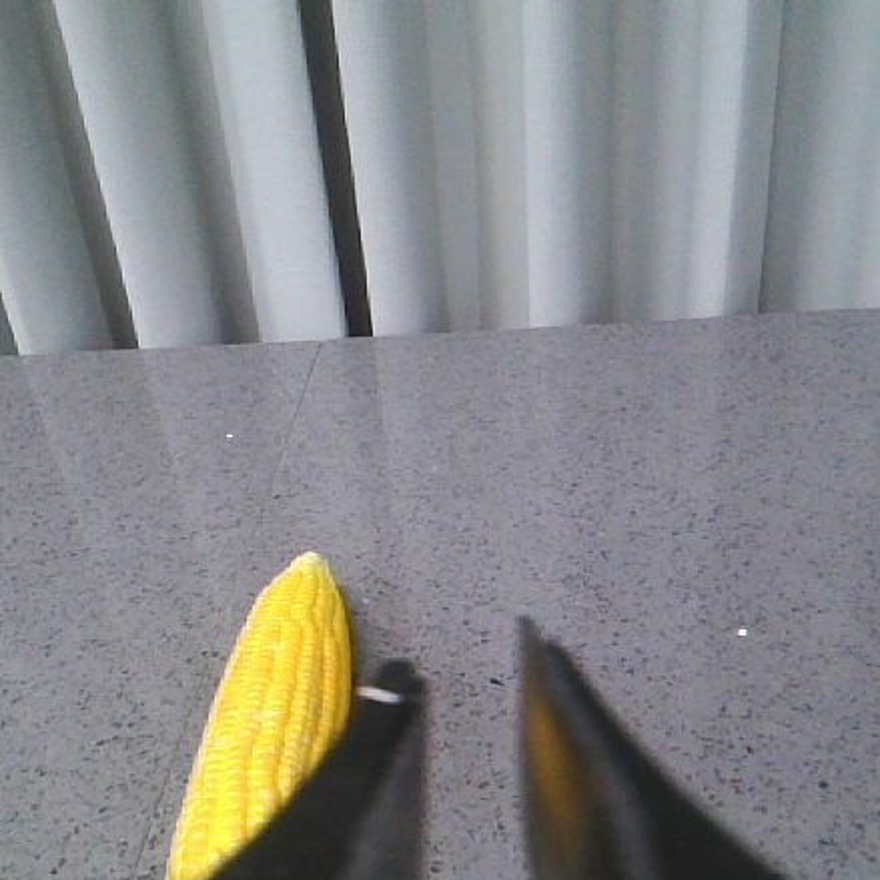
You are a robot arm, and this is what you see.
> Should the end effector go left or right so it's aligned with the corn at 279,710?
left
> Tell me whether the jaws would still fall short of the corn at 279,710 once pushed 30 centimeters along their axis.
No
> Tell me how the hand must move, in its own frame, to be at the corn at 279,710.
Left: 6.3 centimeters, then down: 12.1 centimeters, then forward: 17.8 centimeters
